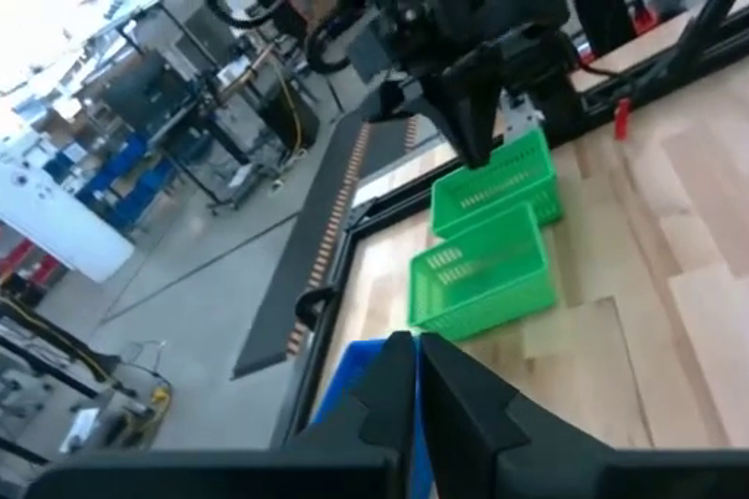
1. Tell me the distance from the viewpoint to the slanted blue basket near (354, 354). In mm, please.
About 493 millimeters from the camera.
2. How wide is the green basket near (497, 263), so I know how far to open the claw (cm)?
I'd put it at 15.8 centimeters.
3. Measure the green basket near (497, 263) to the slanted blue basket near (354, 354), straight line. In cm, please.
Somewhere around 19.8 centimeters.
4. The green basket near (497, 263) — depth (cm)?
Around 55.4 centimeters.
